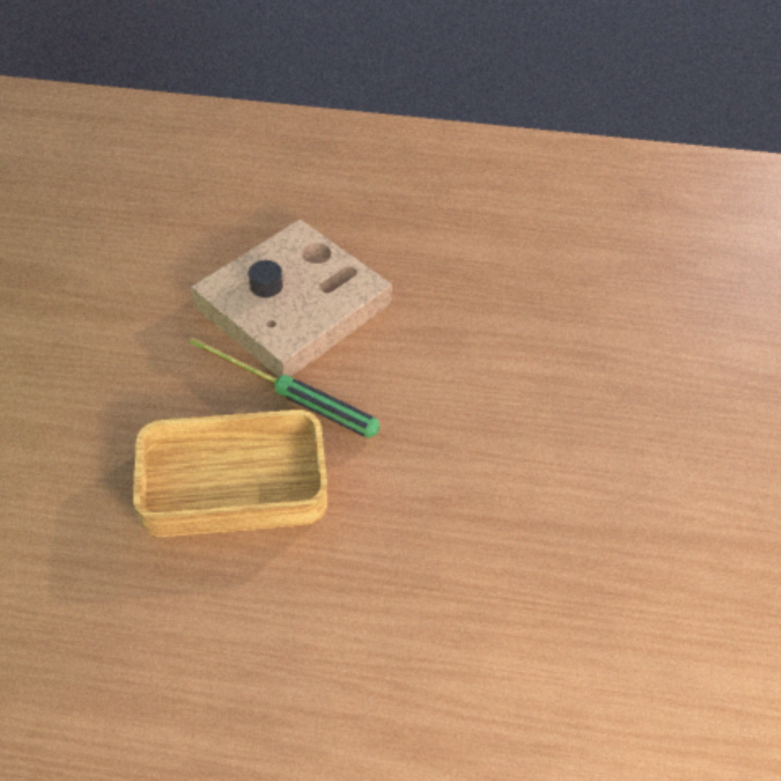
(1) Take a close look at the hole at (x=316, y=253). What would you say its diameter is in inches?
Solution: 0.8 inches
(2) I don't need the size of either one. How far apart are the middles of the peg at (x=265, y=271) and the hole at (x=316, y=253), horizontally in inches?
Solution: 1.7 inches
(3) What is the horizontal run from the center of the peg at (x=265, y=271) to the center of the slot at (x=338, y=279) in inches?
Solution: 1.8 inches
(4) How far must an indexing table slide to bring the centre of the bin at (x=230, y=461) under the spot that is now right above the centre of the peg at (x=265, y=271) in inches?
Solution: 5.2 inches
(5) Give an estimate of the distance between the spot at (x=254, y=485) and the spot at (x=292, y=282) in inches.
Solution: 5.6 inches
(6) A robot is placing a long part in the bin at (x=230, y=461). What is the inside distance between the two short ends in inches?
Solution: 3.6 inches
